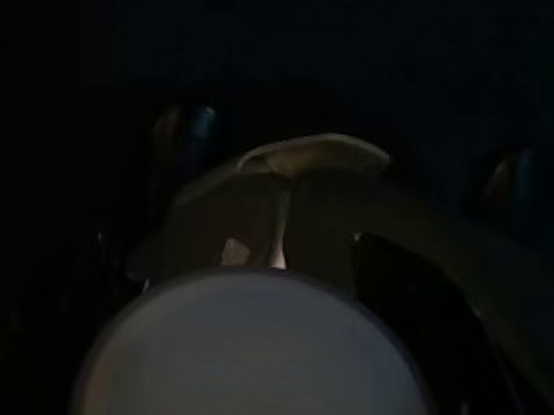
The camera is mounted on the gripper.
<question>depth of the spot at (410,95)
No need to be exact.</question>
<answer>About 24 inches.</answer>
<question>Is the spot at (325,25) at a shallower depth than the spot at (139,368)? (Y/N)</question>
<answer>N</answer>
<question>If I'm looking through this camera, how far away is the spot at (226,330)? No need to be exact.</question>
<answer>I'd say 3 inches.</answer>
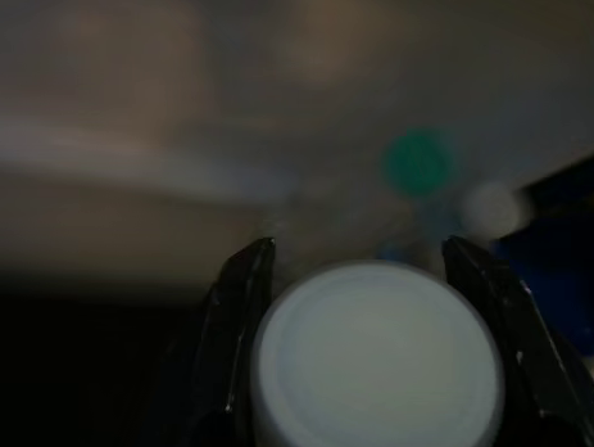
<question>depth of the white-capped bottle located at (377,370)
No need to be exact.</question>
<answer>About 3 inches.</answer>
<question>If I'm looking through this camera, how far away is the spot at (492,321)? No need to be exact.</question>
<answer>I'd say 3 inches.</answer>
